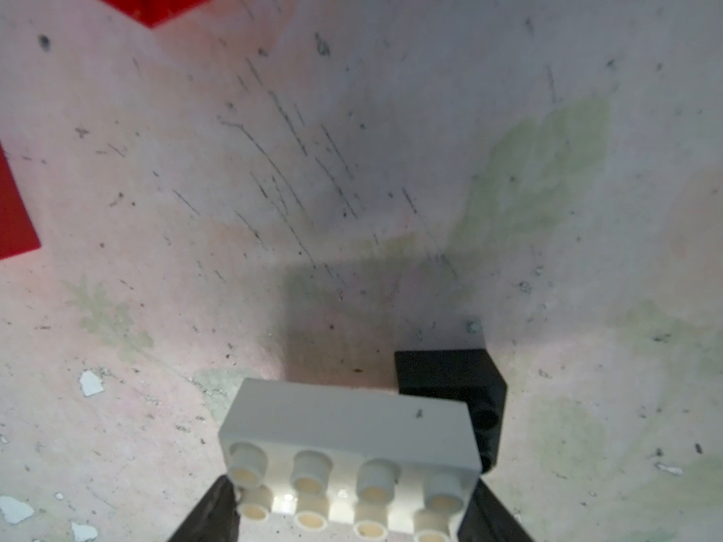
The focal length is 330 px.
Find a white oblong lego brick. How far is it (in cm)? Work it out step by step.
Pixel: (248, 458)
Edges: (244, 488), (250, 444)
Span in pixels = sqrt((250 - 244)^2 + (488 - 444)^2) = 44 px
True span: about 1.1 cm
Depth = focal length * true span / span in pixels = 330 * 1.1 / 44 = 8.3 cm
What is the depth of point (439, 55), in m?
0.08
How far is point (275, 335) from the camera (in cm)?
11.6
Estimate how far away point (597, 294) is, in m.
0.10
